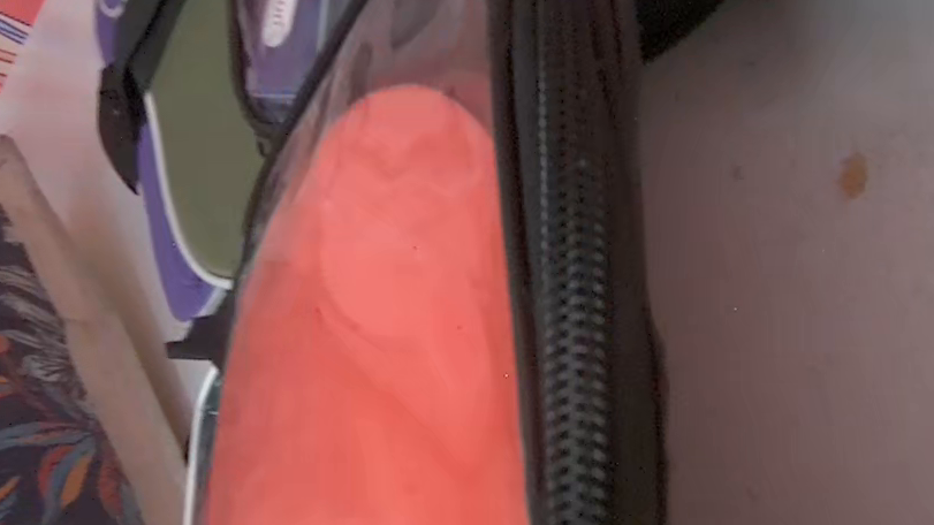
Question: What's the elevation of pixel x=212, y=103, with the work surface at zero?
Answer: Its height is 3.2 centimetres.

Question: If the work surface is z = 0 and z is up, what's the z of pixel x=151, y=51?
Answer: Its height is 4.1 centimetres.

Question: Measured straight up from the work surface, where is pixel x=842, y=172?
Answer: Its height is 0.0 centimetres.

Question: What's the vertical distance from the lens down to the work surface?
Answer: The camera is at 14.8 centimetres.

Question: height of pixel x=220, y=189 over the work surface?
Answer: Its height is 3.1 centimetres.

